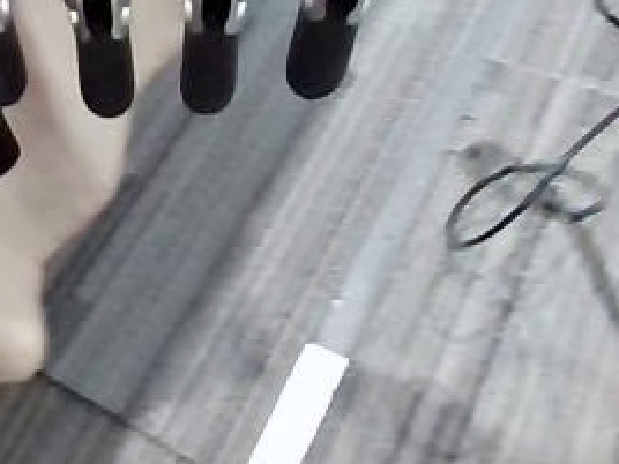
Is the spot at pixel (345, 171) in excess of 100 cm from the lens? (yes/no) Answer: no
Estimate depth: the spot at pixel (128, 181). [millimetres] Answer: Looks like 710 mm.
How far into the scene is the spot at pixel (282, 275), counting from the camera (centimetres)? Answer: It's about 66.9 cm away.
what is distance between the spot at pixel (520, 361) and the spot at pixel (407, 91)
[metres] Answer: 0.294 m
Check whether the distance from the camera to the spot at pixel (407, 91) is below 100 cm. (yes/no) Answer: yes
